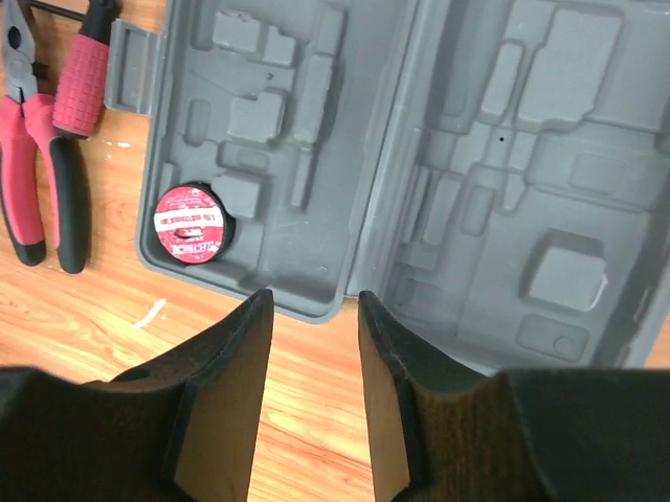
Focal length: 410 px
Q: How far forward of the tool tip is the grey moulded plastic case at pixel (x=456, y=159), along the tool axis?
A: approximately 69 mm
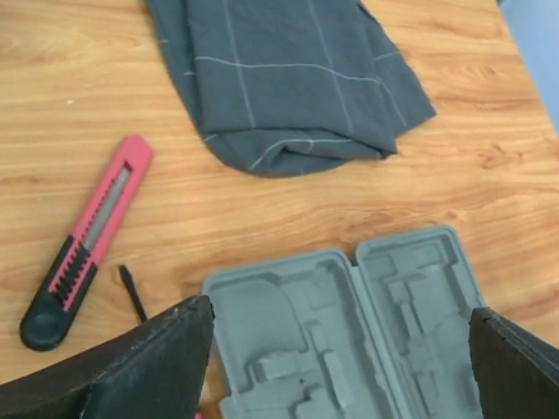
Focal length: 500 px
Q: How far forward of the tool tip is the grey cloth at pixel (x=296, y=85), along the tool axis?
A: approximately 299 mm
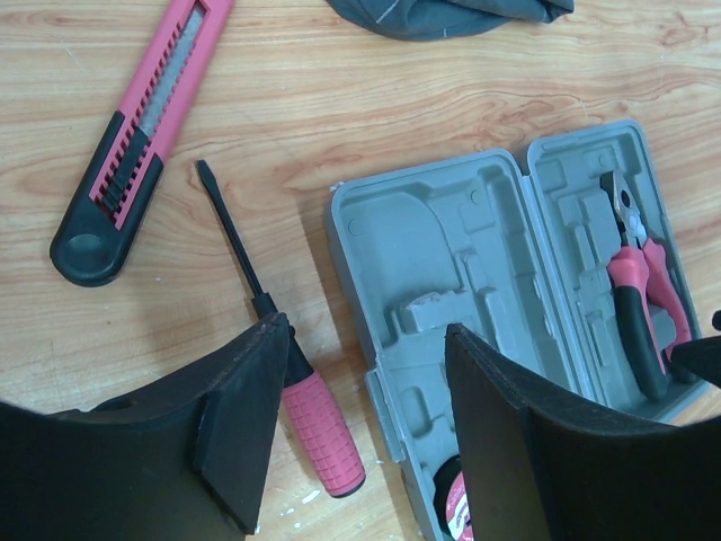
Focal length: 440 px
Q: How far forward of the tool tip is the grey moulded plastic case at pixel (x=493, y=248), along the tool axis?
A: approximately 97 mm
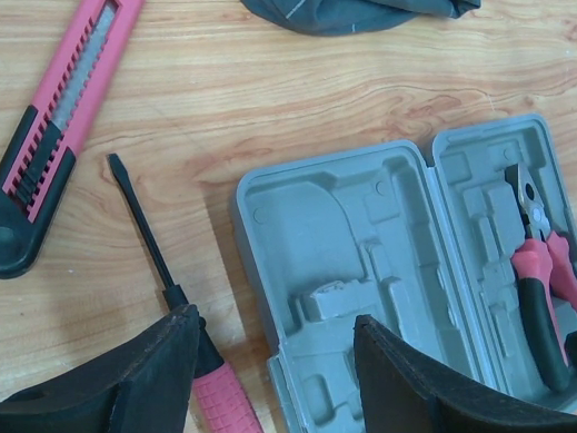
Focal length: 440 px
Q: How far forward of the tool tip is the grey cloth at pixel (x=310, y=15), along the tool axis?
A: approximately 172 mm
